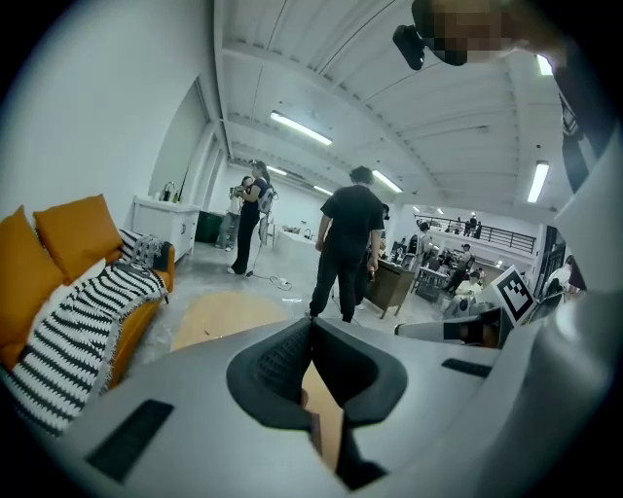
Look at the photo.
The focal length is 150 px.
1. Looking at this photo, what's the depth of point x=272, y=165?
Looks like 479.0 centimetres.
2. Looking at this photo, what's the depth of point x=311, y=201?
Looks like 528.9 centimetres.
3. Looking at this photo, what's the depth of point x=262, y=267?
Looks like 269.5 centimetres.
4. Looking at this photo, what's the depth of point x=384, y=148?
Looks like 268.0 centimetres.
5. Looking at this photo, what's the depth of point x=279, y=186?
Looks like 488.5 centimetres.
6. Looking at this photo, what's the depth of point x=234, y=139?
Looks like 394.1 centimetres.
